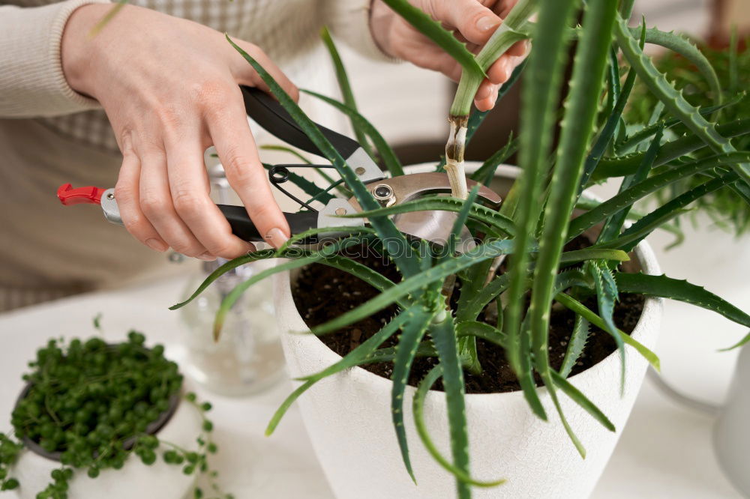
Looking at the shear spring located at (x=284, y=177) and the pot rim located at (x=638, y=332), the one further back is the shear spring.
From where the picture was taken, the pruning shears located at (x=336, y=206) is about 0.414m away.
Between the glass jar located at (x=238, y=336) and the red safety latch located at (x=79, y=195), the one closer to the camera is the red safety latch.
The additional distance from the camera to the spot at pixel (x=705, y=320), beyond the white ceramic pot located at (x=123, y=476), is 0.138m.
